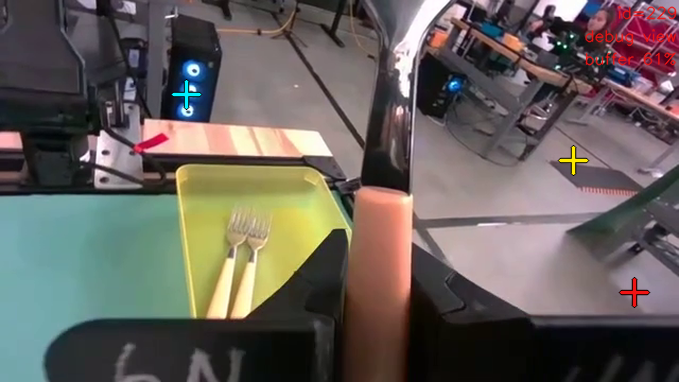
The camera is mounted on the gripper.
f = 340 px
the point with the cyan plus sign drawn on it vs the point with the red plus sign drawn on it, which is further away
The point with the red plus sign drawn on it.
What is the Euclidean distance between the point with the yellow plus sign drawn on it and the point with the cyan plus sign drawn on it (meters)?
Around 3.95 m.
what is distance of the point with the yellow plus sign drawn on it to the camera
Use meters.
Around 3.78 m.
